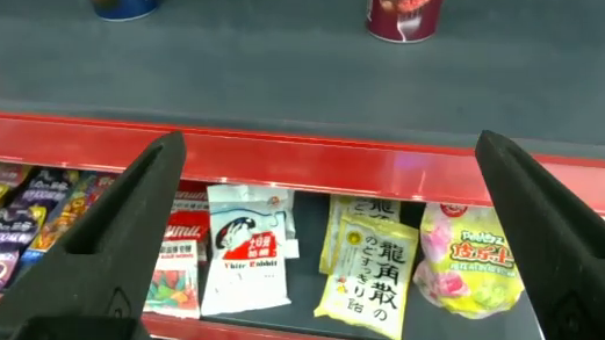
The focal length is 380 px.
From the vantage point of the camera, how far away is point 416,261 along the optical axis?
655 millimetres

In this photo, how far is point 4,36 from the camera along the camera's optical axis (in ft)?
1.198

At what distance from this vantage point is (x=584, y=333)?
77mm

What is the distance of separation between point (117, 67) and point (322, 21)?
19.0cm

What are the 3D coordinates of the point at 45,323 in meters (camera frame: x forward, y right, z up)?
(0.064, -0.042, -0.025)

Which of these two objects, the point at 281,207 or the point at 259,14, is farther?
the point at 281,207

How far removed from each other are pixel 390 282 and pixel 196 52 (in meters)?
0.463

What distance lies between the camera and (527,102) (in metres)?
0.275

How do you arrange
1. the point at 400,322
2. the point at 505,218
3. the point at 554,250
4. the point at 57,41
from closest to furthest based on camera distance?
the point at 554,250 < the point at 505,218 < the point at 57,41 < the point at 400,322

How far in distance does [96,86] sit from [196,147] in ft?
0.348

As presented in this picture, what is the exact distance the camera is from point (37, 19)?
1.287ft

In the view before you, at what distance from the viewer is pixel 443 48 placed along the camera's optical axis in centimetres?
33.0

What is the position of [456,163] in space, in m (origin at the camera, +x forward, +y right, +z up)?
(0.244, 0.098, 0.005)

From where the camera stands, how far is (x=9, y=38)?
363 mm

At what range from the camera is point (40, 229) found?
0.705 meters

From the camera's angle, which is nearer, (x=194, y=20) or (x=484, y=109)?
(x=484, y=109)

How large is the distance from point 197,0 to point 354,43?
19.1 cm

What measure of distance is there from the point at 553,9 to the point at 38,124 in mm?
472

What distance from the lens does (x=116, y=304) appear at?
0.082 meters

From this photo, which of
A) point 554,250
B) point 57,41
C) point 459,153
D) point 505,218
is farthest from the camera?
point 57,41

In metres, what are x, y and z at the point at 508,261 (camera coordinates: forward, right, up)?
(0.519, 0.275, -0.122)

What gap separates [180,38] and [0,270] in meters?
0.573

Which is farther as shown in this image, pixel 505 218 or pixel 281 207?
pixel 281 207
